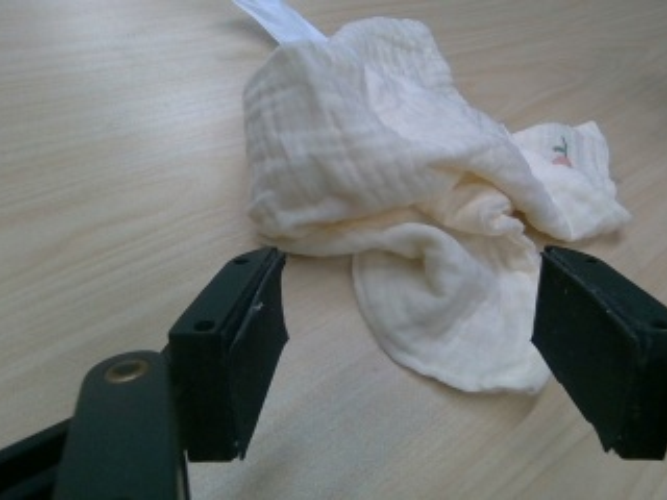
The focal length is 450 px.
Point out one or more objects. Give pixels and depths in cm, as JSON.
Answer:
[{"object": "cloth", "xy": [426, 219], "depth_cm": 18.1}]

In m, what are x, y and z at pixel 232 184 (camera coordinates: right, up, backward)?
(-0.044, 0.029, -0.200)

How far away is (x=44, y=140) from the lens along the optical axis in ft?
0.663

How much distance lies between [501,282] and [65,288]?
0.159 meters

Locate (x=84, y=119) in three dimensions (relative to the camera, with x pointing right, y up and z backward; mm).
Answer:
(-114, 60, -214)

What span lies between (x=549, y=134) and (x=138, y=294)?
0.217 meters

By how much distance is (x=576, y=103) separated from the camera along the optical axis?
29.0cm

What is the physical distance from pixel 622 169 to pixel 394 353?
0.626ft

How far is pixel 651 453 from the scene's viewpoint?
68mm

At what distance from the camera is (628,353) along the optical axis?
0.065 metres

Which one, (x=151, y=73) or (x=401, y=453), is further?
(x=151, y=73)

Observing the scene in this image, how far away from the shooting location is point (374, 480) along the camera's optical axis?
129 millimetres

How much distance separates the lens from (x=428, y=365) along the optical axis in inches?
6.01

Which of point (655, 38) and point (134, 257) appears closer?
point (134, 257)

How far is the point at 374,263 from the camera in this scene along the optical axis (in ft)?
0.579

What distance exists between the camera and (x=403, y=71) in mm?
221

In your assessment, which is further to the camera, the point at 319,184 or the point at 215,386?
the point at 319,184

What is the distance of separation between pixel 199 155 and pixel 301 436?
0.440 feet
